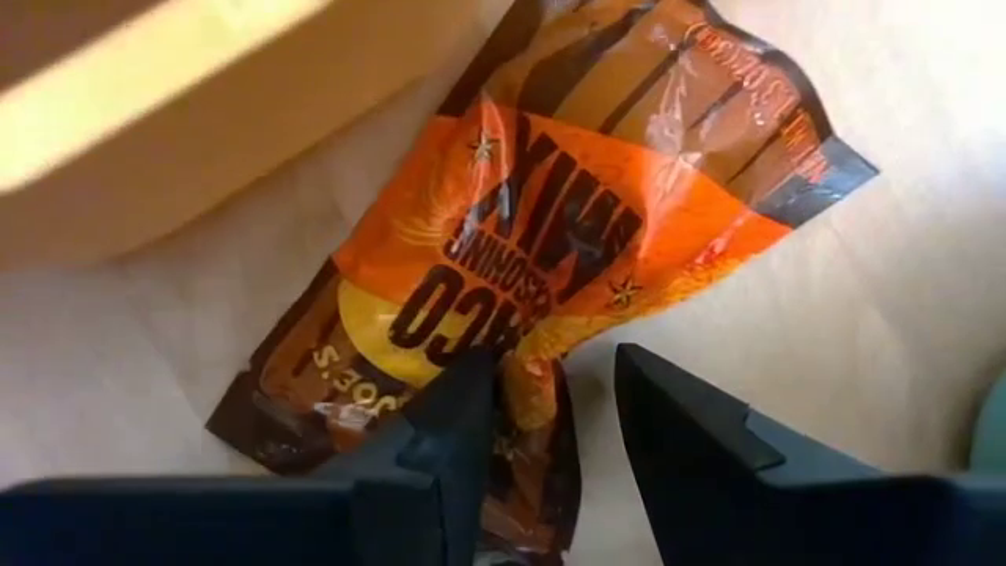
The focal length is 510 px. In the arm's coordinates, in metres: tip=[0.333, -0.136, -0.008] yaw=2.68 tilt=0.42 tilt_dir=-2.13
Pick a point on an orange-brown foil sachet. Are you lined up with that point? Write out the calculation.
Orange-brown foil sachet: at (535, 250)
Spot straight below the gripper: (549, 366)
Error right in the picture ≈ -0.006 m
Error up in the picture ≈ 0.023 m
Picture right, in the arm's axes = (cos(yaw), sin(yaw)) = (cos(2.68), sin(2.68)) = (-0.895, 0.445)
Picture up, in the arm's axes = (-sin(yaw), cos(yaw)) = (-0.445, -0.895)
Move = error right × picture right + error up × picture up = -0.006 × (-0.895, 0.445) + 0.023 × (-0.445, -0.895) = (-0.005, -0.023) m
Target = tip + move = (0.333, -0.136) + (-0.005, -0.023) = (0.328, -0.159) m
Distance to move = √((-0.005)² + (-0.023)²) = 0.024 m
Lined up (within 0.02 m)? 0.024 ≥ 0.02, so no
